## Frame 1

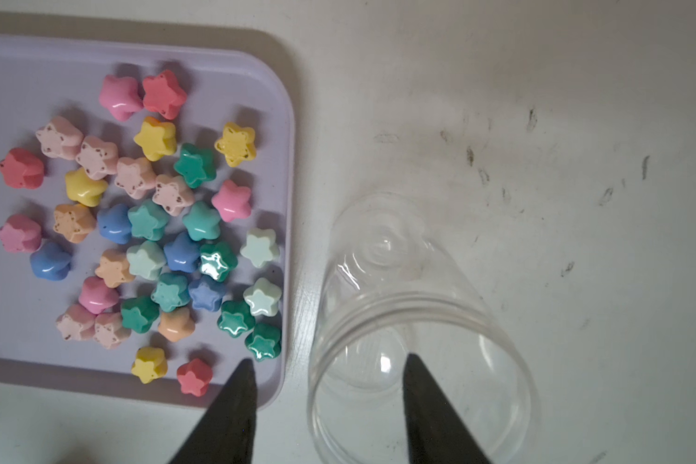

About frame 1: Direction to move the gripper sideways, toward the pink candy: left.
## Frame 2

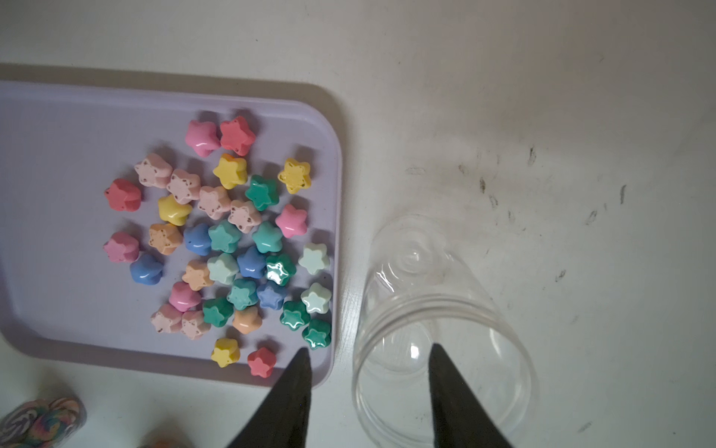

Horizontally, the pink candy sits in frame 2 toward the left.
